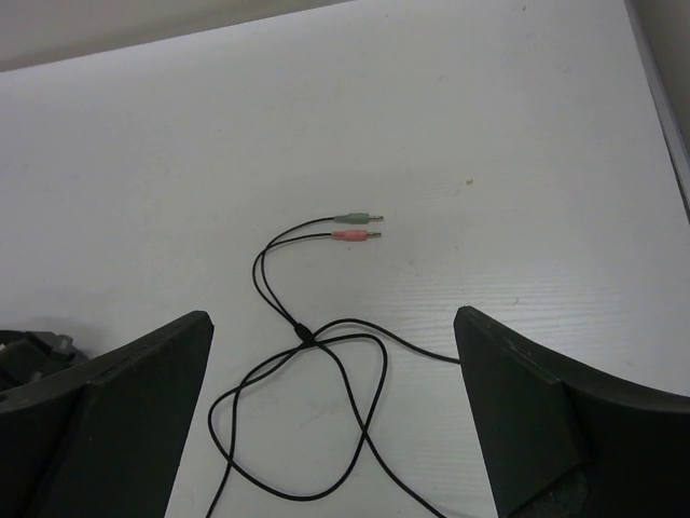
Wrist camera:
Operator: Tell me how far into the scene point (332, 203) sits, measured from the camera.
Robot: 42 cm
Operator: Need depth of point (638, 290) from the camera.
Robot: 33 cm
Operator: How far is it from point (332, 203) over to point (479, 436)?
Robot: 32 cm
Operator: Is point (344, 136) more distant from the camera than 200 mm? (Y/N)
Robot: Y
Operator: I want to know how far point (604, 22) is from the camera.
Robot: 42 cm
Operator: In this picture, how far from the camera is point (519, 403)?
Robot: 9 cm
